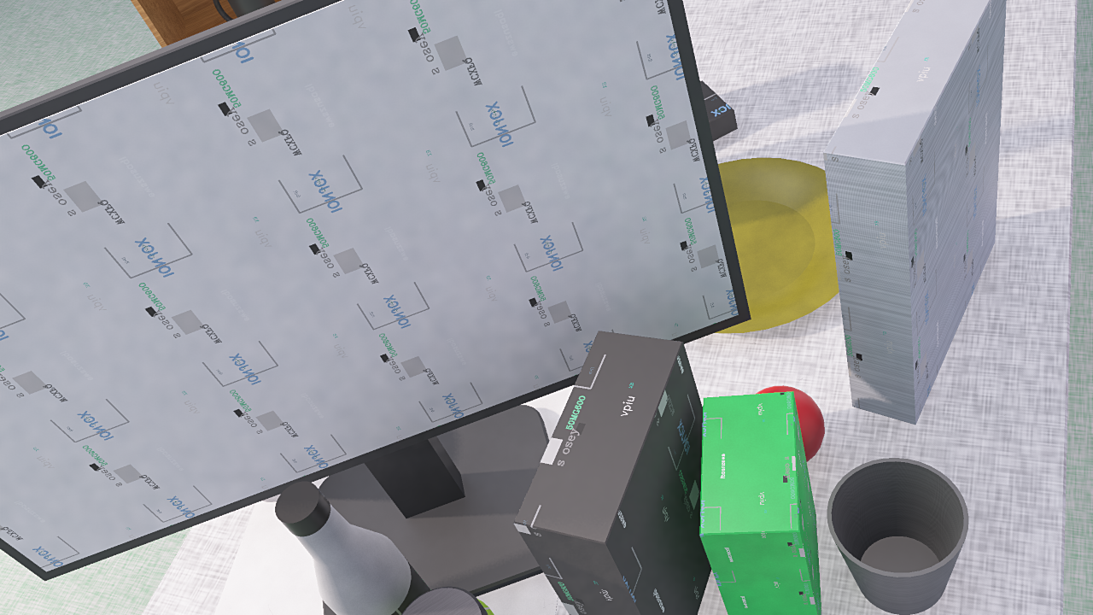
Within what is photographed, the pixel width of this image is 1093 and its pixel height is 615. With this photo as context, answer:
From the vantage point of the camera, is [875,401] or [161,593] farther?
[161,593]

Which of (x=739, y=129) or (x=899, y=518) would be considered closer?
(x=899, y=518)

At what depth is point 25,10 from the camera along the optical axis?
370.0cm

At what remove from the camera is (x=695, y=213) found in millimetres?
697

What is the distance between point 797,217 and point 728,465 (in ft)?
1.355

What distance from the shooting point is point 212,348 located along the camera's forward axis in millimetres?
684

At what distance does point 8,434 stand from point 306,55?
1.169 ft

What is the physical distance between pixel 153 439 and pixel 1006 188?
76.9cm

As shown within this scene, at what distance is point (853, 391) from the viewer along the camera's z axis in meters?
0.822

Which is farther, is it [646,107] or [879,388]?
[879,388]

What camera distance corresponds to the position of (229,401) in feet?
2.369

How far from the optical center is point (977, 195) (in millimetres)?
801

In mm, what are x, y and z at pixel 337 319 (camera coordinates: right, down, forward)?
(-142, 8, 692)

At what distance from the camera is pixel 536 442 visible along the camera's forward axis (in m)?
0.894

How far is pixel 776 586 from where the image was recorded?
660 mm

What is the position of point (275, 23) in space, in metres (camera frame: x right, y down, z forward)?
(-0.143, -0.150, 0.539)

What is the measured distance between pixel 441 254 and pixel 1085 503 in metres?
1.158
